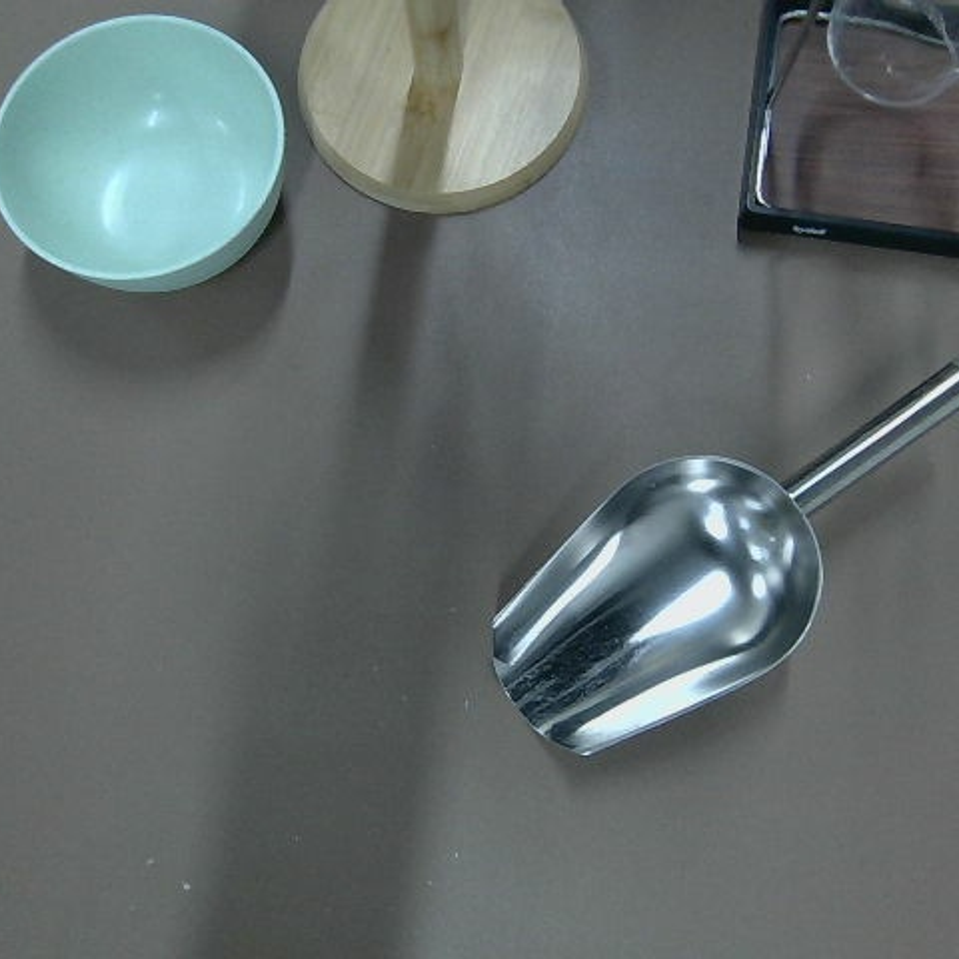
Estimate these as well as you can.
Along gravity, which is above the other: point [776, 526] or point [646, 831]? Point [776, 526].
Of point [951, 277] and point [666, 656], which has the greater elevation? Point [666, 656].
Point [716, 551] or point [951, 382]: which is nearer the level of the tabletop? Point [716, 551].
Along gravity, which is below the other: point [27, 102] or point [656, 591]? Point [656, 591].
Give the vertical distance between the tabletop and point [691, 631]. 0.025 meters.
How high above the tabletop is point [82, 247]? 0.024 meters.
